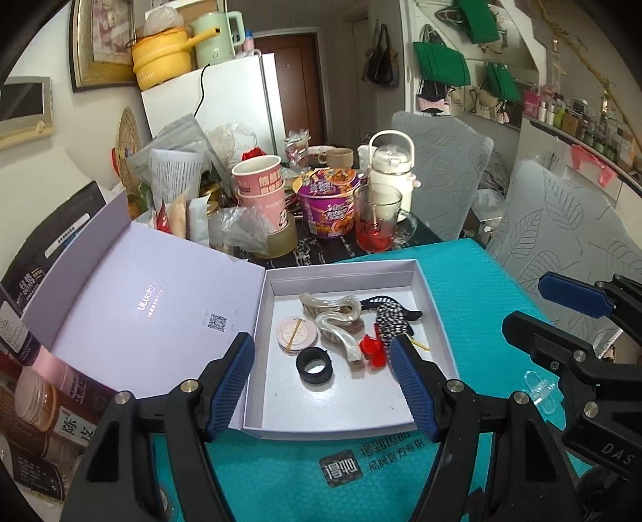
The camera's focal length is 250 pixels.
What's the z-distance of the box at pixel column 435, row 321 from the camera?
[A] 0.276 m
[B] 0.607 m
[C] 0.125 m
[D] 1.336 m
A

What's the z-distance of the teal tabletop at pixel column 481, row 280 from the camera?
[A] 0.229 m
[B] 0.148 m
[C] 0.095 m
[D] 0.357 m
D

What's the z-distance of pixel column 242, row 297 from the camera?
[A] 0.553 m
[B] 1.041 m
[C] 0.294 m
C

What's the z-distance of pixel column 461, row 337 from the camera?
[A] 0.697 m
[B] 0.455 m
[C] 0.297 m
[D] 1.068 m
C

